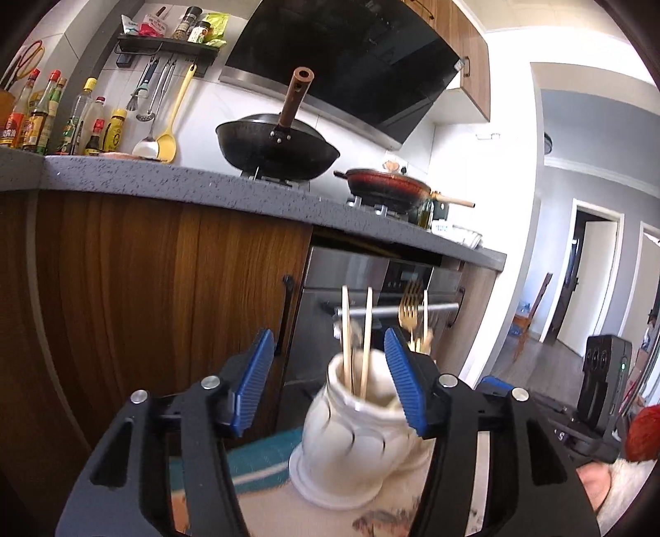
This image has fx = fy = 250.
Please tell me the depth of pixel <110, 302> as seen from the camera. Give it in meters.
Pixel <110, 302> sits about 0.267 meters away.
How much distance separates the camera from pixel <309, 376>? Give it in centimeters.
I'd estimate 52.6 centimeters.
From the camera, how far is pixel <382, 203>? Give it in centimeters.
Close to 83.4 centimeters.
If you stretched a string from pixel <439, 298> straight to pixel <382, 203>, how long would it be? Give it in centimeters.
Straight line: 36.7 centimeters.
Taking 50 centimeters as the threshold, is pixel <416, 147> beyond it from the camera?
Yes.
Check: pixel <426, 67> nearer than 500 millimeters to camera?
No.
